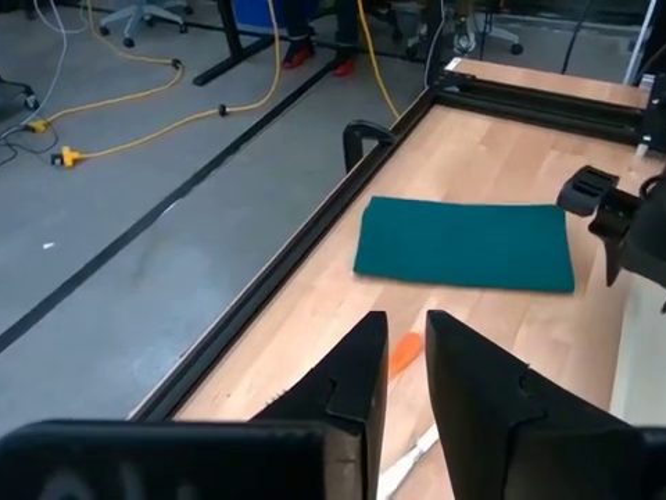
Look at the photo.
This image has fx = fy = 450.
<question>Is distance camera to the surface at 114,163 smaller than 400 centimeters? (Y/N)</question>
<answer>Y</answer>
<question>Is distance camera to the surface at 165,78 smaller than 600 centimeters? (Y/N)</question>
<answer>Y</answer>
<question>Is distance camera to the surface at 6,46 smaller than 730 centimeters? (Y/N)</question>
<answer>Y</answer>
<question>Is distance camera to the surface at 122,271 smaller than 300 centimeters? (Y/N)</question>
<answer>Y</answer>
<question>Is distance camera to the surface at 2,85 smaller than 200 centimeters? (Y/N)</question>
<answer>N</answer>
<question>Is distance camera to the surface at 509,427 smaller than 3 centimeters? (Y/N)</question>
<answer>N</answer>
